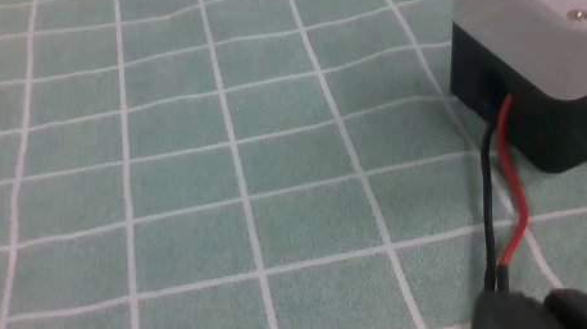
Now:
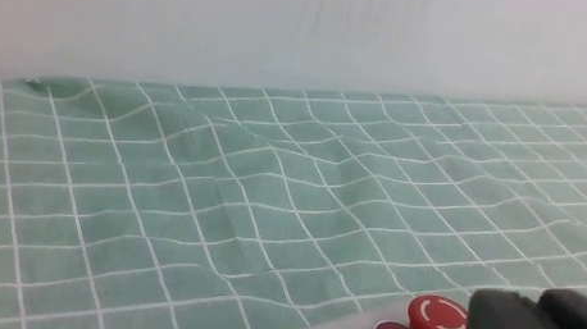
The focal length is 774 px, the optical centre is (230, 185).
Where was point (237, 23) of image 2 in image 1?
out of view
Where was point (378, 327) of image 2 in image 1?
out of view
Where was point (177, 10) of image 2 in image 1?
out of view
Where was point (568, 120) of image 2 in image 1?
out of view
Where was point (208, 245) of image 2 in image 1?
out of view
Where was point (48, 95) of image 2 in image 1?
out of view
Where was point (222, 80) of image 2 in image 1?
out of view
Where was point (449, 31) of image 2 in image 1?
out of view
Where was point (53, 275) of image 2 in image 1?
out of view
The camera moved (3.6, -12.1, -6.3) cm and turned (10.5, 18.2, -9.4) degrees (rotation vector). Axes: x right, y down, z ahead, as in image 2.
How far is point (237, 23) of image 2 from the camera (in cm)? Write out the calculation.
In image 1: out of view, so can't triangulate
Estimated depth ≈ 79.8 cm
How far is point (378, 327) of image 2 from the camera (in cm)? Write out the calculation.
In image 1: out of view, so can't triangulate
Estimated depth ≈ 43.5 cm
